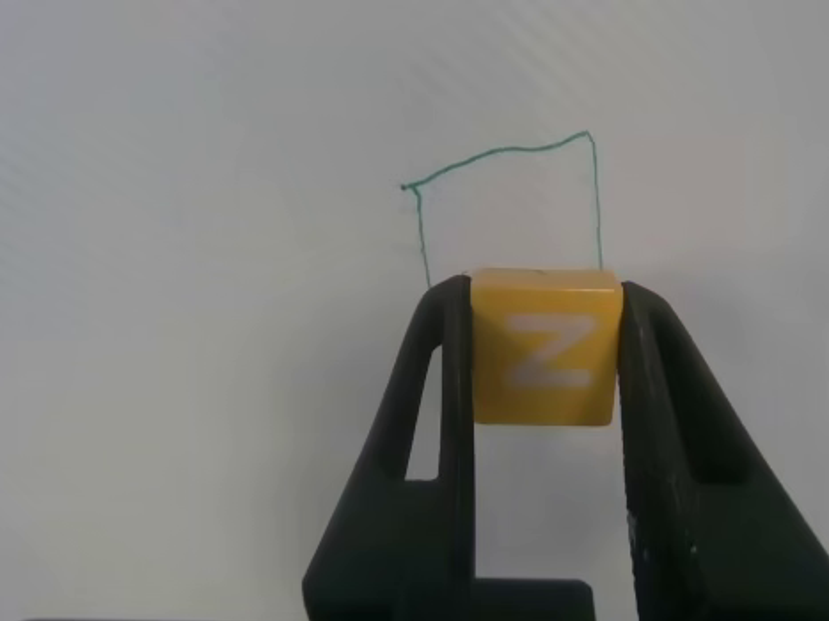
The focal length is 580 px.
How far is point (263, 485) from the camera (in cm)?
17.3
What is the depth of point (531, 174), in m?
0.149
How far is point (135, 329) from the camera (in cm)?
15.3
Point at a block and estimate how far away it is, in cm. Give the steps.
Position in the image: (545, 311)
Endpoints: (544, 425), (547, 270)
Apparent span = sqrt((547 - 544)^2 + (425 - 270)^2) = 155 px
Physical span: about 3.2 cm
Depth = focal length * physical span / apparent span = 580 * 3.2 / 155 = 12.0 cm
